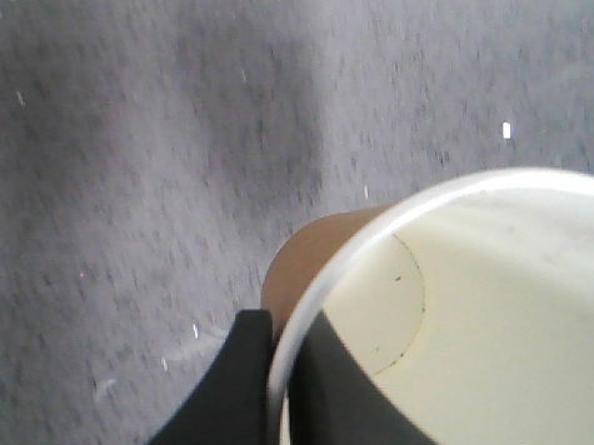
What is the distance between the camera and the spot at pixel (x=303, y=403)? Estimated at 90 millimetres.
What is the distance between the camera and the spot at pixel (x=524, y=440)? Estimated at 148 millimetres.
What is the distance between the camera and the spot at pixel (x=123, y=63)? Estimated at 295 millimetres.
What is the distance between the camera and the spot at pixel (x=255, y=170)? Estimated at 312 millimetres.
What is the distance between the camera and the spot at pixel (x=81, y=350)? Estimated at 277 millimetres.
What is the distance between the camera and the spot at pixel (x=34, y=208)? Estimated at 276 millimetres.
I want to know how far the spot at pixel (x=313, y=159) is from the camera. Estimated at 323 millimetres.
